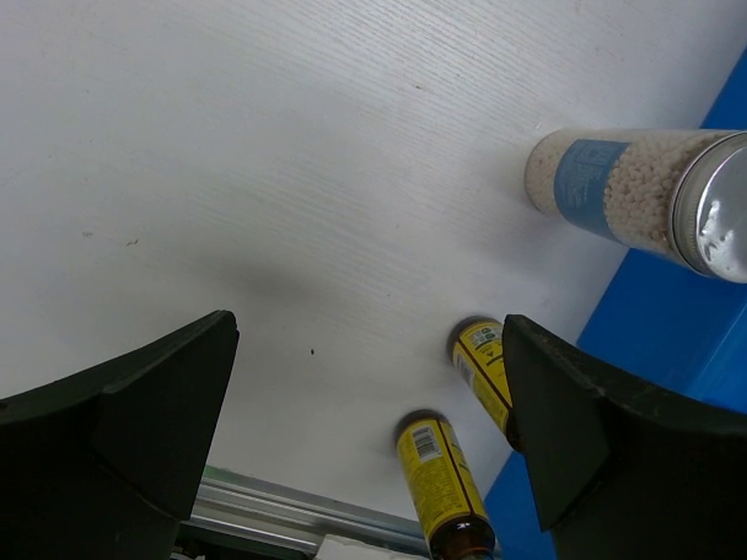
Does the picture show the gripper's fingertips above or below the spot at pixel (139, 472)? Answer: above
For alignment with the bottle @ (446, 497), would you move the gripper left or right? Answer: right
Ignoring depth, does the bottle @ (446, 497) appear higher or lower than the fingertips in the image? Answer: lower
